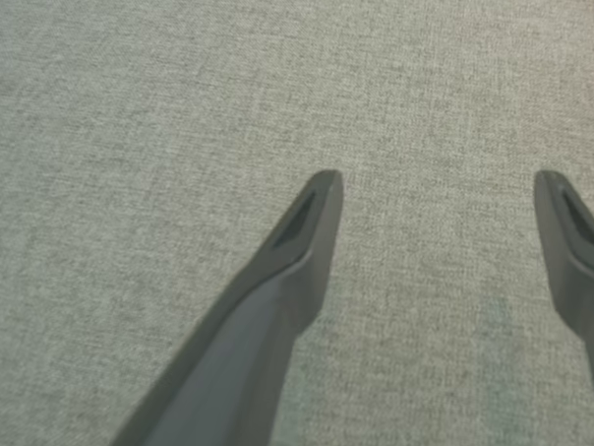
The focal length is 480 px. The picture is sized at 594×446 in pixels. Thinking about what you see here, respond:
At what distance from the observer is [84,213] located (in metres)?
0.148

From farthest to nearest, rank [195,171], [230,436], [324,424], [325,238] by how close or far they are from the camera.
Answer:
[195,171] > [324,424] > [325,238] > [230,436]

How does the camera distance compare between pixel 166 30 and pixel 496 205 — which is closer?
pixel 496 205

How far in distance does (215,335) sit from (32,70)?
5.47 inches

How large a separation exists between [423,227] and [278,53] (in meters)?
0.081

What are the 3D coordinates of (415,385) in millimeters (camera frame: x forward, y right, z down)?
(117, 28, 39)

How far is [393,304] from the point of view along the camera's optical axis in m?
0.125

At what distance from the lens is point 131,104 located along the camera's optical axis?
0.535 ft

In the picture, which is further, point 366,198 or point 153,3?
point 153,3

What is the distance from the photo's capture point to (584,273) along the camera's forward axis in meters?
0.075

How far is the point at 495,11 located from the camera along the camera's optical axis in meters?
0.168

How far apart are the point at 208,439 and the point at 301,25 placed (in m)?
0.145

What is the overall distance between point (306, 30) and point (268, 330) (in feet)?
0.412

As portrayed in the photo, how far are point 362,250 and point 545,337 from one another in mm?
52

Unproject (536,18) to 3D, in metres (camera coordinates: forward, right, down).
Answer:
(0.164, 0.091, -0.079)

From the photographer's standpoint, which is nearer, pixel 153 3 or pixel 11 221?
pixel 11 221

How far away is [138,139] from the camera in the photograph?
0.514 feet

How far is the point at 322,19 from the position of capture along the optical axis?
0.174 m

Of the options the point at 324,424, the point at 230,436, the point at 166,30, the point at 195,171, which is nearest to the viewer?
the point at 230,436

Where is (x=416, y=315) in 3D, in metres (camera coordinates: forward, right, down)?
(0.123, 0.030, 0.024)

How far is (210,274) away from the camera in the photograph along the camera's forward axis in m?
0.135

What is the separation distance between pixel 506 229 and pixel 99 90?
134mm

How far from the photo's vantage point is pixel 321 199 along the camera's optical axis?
10.1 centimetres
